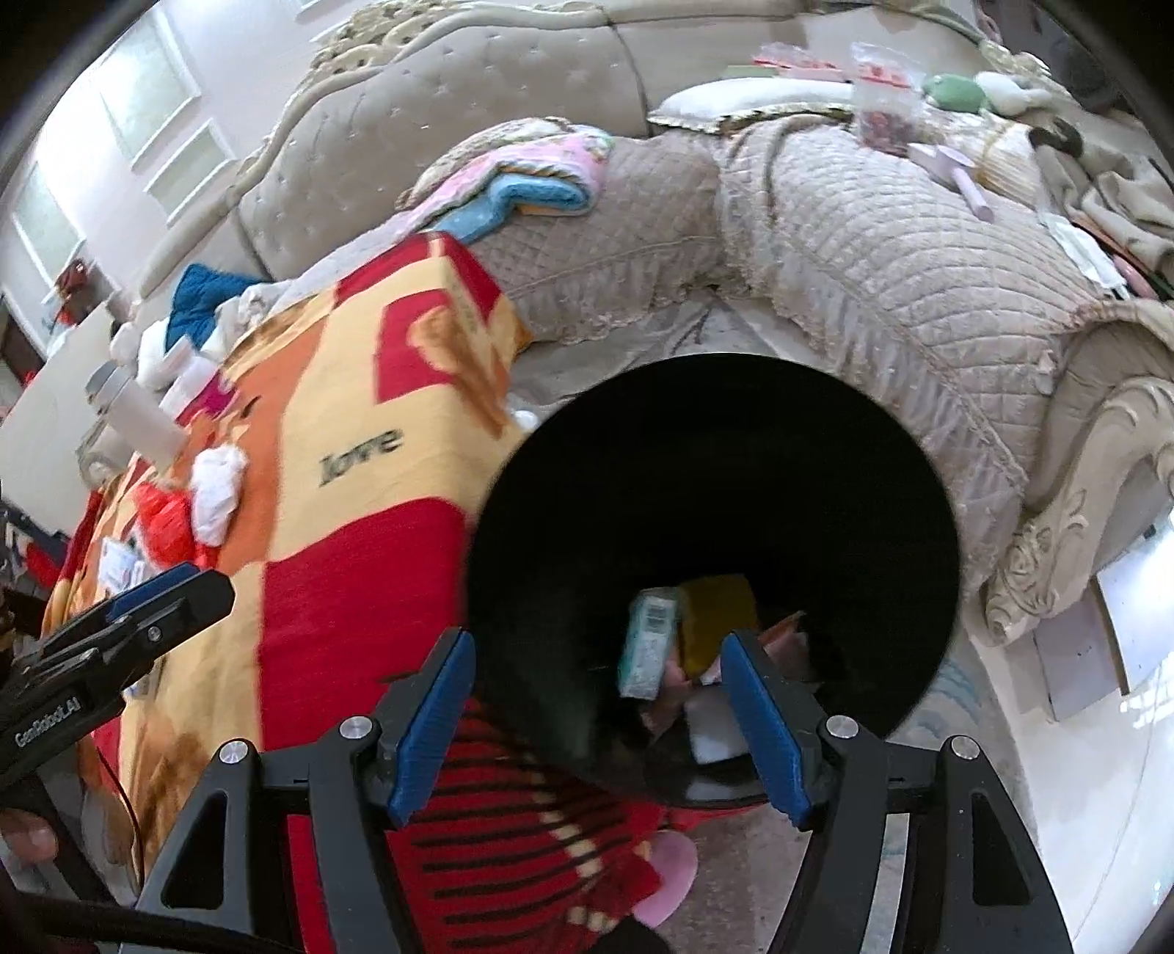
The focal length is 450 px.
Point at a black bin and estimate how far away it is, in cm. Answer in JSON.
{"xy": [843, 514], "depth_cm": 20.4}
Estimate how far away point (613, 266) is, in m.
0.93
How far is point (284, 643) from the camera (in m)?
0.16
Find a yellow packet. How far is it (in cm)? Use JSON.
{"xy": [715, 613], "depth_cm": 32.9}
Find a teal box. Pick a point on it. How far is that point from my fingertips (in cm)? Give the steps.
Where the fingertips would meet: pixel (594, 646), depth ≈ 12.9 cm
Teal box: pixel (646, 643), depth ≈ 30.5 cm
Forward = object depth - fingertip depth = 30.5 - 12.9 = 17.6 cm
Right of the fingertips ≈ 3.8 cm
Down from the fingertips ≈ 4.8 cm
Straight-line distance = sqrt(forward^2 + right^2 + down^2) = sqrt(17.6^2 + 3.8^2 + 4.8^2) = 18.6 cm
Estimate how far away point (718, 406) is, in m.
0.22
